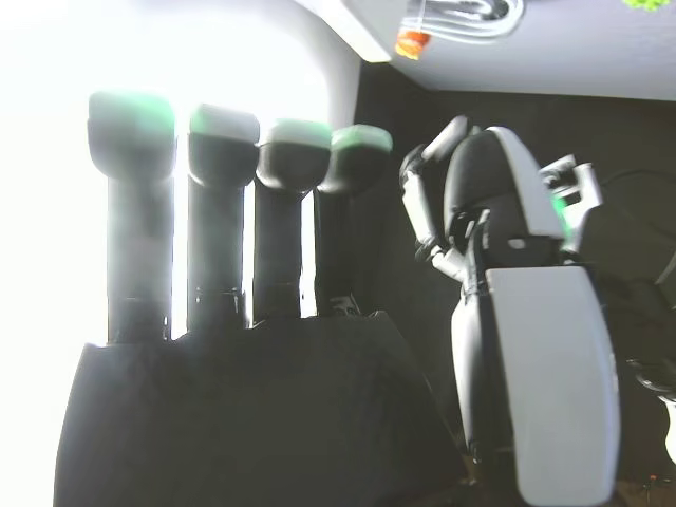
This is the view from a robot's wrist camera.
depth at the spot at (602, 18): 34.7 cm
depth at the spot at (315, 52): 54.3 cm
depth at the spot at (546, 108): 68.1 cm
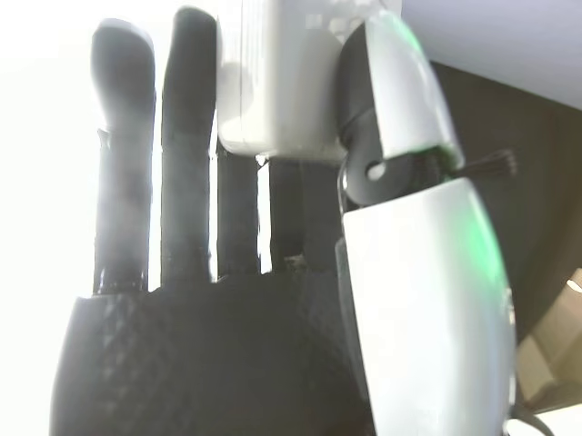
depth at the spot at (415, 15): 41.4 cm
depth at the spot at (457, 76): 58.2 cm
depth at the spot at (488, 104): 58.4 cm
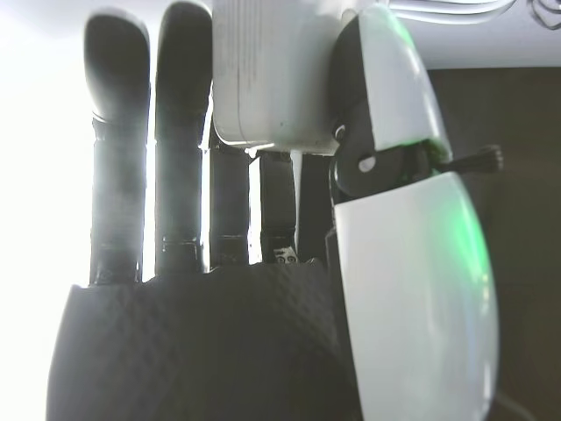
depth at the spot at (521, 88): 51.0 cm
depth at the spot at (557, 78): 48.1 cm
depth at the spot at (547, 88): 49.3 cm
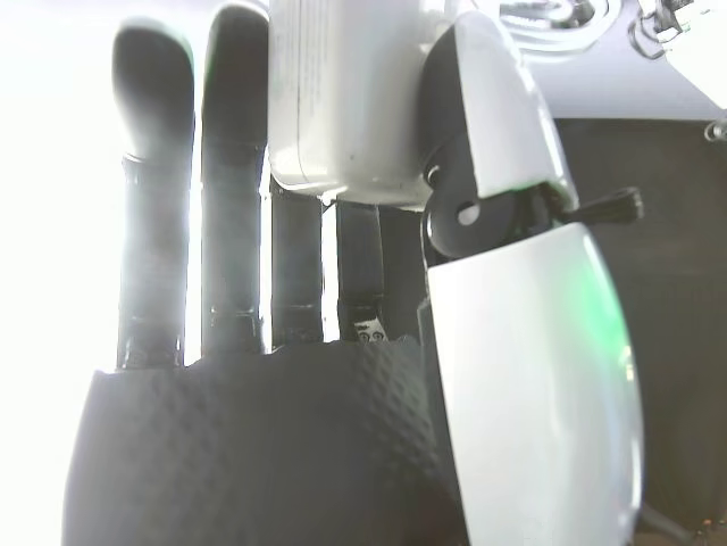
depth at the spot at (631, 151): 62.3 cm
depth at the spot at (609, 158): 62.6 cm
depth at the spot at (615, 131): 62.6 cm
